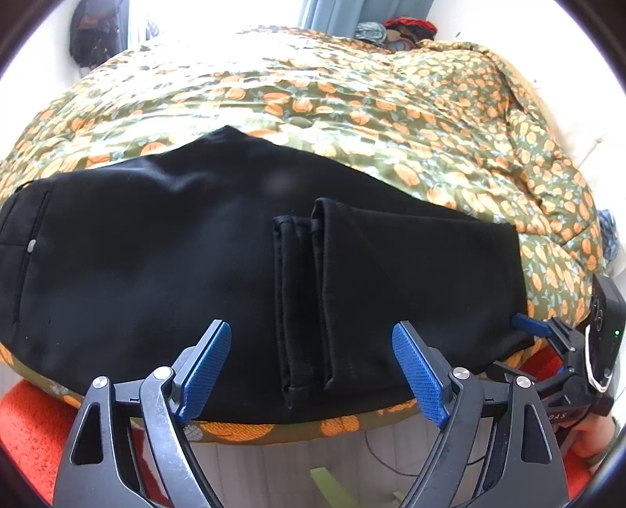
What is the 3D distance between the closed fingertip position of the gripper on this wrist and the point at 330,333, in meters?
0.015

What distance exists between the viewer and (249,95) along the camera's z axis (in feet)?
1.081

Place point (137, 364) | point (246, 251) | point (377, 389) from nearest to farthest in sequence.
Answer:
point (137, 364) → point (377, 389) → point (246, 251)

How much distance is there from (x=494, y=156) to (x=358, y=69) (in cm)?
52.9

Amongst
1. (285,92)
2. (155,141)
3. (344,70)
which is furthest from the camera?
(344,70)

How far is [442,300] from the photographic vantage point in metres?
0.177

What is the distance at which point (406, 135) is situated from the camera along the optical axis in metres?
0.380

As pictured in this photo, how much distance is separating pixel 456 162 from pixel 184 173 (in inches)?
17.67

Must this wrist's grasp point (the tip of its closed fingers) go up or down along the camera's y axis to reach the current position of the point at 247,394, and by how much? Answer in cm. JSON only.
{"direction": "down", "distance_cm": 4.5}

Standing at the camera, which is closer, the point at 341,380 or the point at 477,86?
the point at 341,380

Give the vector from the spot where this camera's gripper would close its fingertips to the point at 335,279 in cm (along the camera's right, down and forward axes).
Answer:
(1.5, -2.2, 1.3)

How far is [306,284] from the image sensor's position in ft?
0.497

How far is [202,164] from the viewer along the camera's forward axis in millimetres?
192

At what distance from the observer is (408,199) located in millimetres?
231

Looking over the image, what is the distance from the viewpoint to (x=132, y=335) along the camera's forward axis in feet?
0.377

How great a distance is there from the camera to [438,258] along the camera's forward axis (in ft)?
0.622

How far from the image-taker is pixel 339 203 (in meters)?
0.168

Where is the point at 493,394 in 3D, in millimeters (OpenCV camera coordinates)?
(64, 47, 55)

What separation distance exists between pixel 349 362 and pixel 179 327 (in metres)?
0.106

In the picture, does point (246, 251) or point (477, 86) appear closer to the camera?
point (246, 251)

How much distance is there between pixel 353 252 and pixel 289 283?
0.148 feet

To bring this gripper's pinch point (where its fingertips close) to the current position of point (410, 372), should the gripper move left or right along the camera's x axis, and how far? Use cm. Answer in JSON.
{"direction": "right", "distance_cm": 4.2}

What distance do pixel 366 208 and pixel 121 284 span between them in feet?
0.694

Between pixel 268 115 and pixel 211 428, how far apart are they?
0.377 meters

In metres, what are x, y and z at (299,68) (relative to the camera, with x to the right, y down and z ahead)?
(-0.029, -0.510, 0.501)

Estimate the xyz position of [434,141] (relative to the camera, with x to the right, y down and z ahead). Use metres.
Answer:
(0.252, -0.237, 0.399)
